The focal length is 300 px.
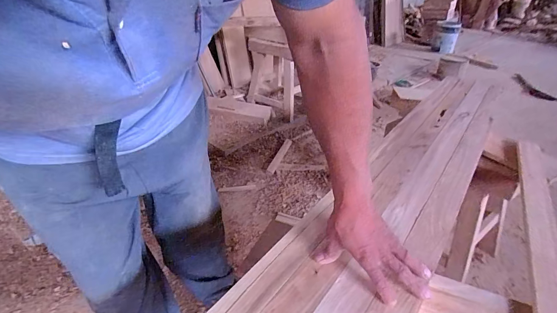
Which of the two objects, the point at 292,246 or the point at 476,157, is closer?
the point at 292,246

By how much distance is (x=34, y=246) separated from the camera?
1176 millimetres

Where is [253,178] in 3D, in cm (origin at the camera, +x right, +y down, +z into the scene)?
(-13.8, 12.3, 168.8)

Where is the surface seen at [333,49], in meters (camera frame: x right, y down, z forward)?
(0.060, -0.116, 0.330)

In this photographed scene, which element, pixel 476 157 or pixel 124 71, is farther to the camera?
pixel 476 157

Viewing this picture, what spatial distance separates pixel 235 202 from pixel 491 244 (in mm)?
1153

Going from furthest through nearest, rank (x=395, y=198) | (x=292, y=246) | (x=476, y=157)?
(x=476, y=157) > (x=395, y=198) > (x=292, y=246)

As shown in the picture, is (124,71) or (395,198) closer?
(124,71)

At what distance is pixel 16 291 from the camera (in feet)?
3.550

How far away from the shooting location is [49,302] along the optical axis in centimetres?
106.4

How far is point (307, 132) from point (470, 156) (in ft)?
4.532

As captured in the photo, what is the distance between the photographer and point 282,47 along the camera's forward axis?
2.127 metres

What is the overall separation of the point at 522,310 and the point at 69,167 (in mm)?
766

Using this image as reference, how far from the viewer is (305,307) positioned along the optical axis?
0.435 metres

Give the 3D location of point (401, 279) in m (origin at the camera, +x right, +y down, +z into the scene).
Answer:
(0.185, 0.185, 0.457)

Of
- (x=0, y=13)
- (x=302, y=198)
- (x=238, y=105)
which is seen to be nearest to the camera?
(x=0, y=13)

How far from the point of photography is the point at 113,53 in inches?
8.92

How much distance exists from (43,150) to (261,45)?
188.8cm

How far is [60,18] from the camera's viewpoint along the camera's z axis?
0.187 m

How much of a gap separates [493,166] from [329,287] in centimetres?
85.4

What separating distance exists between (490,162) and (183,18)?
3.711ft

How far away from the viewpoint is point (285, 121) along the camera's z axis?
218.7 centimetres

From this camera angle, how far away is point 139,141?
52.6 centimetres
